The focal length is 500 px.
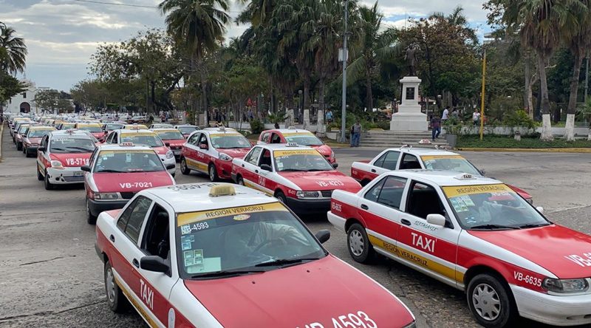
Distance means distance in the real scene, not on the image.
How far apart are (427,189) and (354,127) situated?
2331cm

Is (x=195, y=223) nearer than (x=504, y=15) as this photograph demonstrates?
Yes

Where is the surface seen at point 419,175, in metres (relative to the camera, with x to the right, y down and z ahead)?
(1.68, 0.15, 6.78)

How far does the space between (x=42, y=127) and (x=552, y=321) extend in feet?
88.1

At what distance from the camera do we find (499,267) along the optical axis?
500cm

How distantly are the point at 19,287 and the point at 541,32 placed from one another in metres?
28.3

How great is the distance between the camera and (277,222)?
15.4 feet

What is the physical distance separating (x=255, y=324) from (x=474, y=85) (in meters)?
48.1

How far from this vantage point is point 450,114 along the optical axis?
4078 centimetres

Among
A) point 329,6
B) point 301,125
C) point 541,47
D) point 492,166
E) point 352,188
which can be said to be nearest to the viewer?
point 352,188

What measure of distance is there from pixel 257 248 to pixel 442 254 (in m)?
2.46

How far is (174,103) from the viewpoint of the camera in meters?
73.0

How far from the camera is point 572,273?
15.4 feet

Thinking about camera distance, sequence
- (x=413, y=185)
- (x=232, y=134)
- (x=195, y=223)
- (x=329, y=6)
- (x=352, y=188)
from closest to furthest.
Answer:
(x=195, y=223)
(x=413, y=185)
(x=352, y=188)
(x=232, y=134)
(x=329, y=6)

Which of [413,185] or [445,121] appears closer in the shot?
[413,185]

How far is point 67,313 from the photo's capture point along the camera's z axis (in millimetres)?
5570

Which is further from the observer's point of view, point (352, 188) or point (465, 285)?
point (352, 188)

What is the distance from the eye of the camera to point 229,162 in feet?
46.6

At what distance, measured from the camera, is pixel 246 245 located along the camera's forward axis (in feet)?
14.3

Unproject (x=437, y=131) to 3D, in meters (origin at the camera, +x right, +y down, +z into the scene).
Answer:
(8.63, -1.95, 30.45)

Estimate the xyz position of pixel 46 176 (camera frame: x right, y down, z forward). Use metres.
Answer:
(-6.85, 0.36, 13.78)

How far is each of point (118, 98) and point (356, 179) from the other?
69.6m

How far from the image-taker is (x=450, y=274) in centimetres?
563
